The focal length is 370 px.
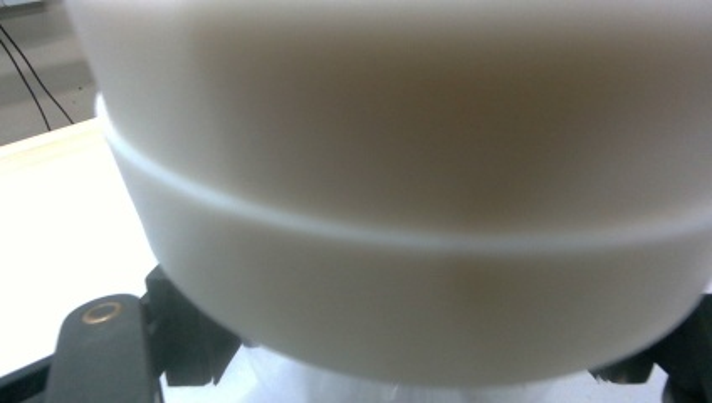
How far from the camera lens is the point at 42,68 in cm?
101.3

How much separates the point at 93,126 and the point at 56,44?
3.336 feet

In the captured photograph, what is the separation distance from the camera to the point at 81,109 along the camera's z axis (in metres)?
1.118

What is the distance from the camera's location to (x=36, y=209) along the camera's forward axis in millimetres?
193

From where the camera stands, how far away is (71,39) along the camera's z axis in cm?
103.3

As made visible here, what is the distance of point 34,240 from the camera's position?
0.574 feet

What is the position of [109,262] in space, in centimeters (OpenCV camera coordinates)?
(-11.1, 2.7, 16.2)

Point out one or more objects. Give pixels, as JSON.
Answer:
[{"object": "tub", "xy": [403, 209]}]

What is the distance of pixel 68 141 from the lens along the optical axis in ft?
0.937

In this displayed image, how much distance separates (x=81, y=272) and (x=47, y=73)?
3.987ft

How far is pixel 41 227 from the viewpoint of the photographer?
182mm

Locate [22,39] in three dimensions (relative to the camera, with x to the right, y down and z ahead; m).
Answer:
(-0.884, -0.431, 0.961)

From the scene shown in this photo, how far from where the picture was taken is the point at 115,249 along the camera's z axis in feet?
0.553
